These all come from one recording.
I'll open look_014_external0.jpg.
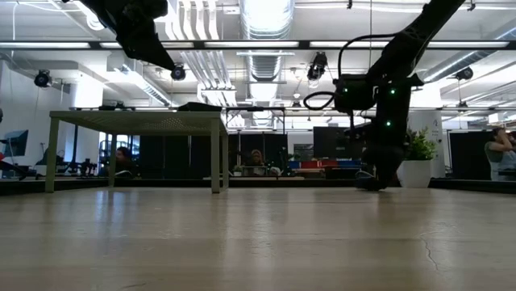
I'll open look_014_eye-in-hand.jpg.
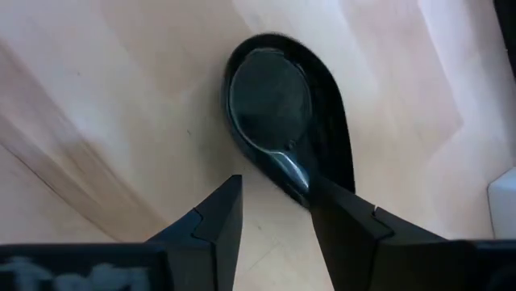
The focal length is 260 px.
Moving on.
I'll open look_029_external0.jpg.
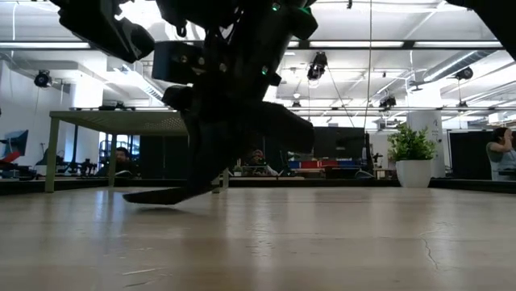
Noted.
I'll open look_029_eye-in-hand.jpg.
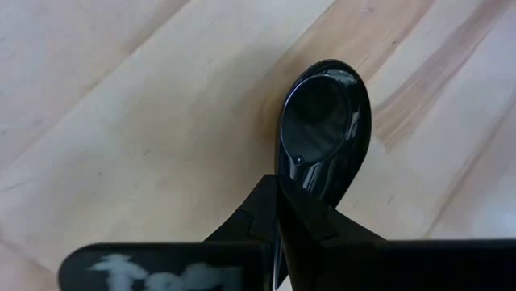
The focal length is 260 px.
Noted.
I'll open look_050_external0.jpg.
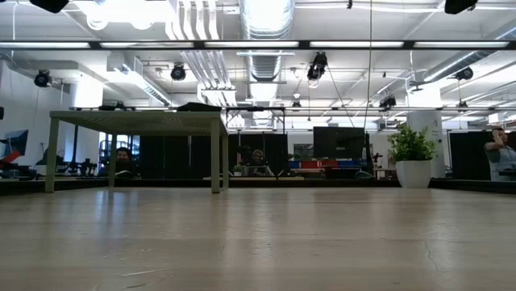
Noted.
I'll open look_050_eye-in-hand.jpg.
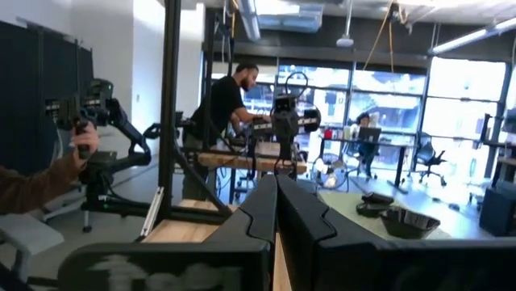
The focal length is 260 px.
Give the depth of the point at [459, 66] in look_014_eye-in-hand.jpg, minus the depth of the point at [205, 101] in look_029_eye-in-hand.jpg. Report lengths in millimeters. 37
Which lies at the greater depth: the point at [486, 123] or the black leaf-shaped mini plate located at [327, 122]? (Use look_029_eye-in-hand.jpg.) point at [486, 123]
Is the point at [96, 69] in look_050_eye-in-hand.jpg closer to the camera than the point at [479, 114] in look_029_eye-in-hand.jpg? No.
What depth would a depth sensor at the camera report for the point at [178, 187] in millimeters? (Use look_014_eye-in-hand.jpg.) 104
